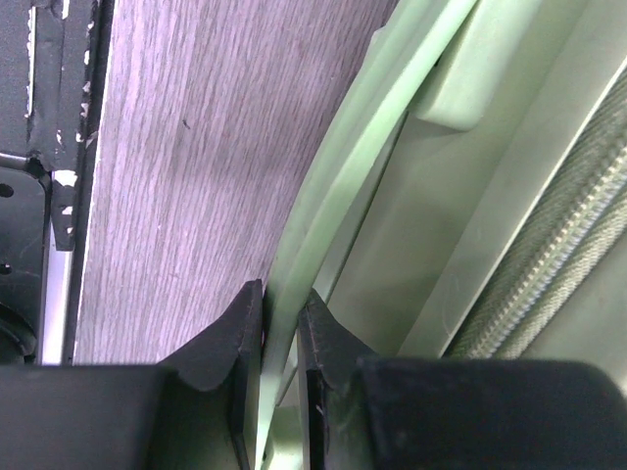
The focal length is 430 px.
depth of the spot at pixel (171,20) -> roughly 0.150 m
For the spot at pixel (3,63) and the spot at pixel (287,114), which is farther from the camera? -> the spot at pixel (287,114)
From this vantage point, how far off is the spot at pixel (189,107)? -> roughly 0.170 m
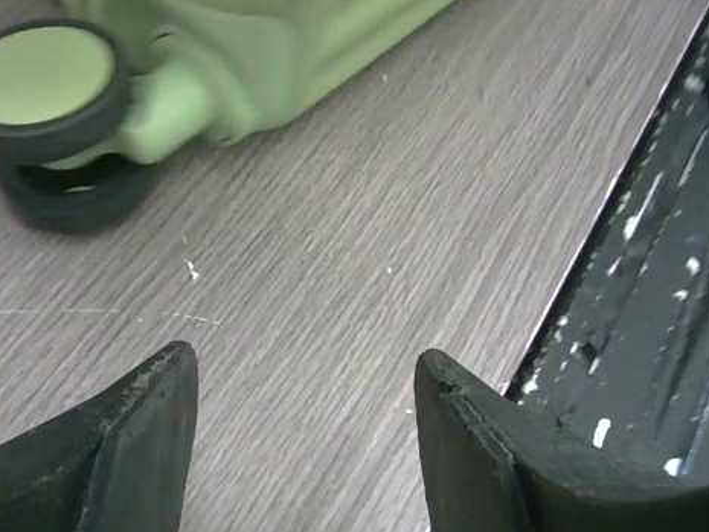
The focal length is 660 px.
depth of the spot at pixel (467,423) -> roughly 0.099 m
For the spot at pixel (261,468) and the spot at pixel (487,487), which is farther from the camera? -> the spot at pixel (261,468)
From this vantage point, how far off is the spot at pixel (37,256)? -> roughly 0.222 m
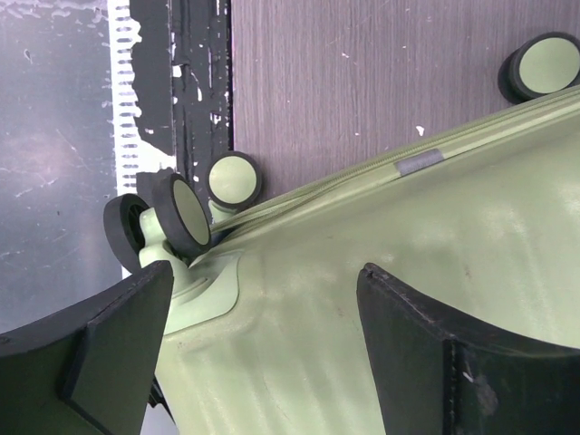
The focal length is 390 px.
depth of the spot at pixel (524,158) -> roughly 0.201 m
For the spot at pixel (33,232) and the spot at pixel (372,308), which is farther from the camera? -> the spot at pixel (33,232)
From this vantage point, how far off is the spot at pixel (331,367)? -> roughly 0.203 m
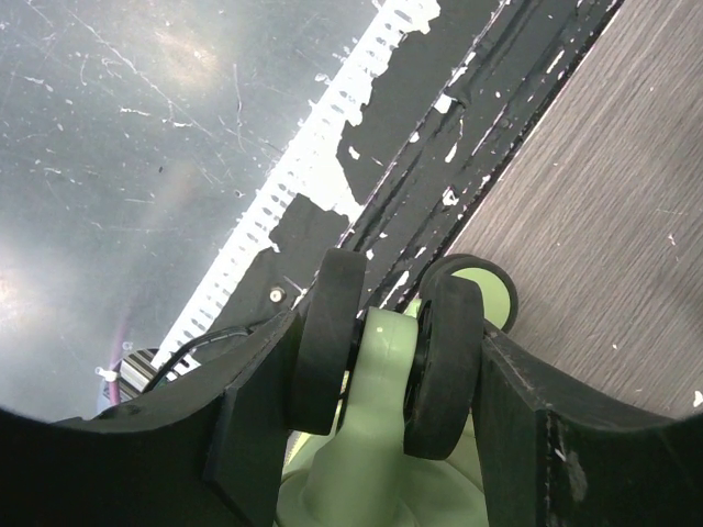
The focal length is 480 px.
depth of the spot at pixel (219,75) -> roughly 0.350 m
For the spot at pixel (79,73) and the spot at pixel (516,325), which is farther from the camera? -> the spot at pixel (79,73)
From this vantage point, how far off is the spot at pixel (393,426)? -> roughly 0.127 m
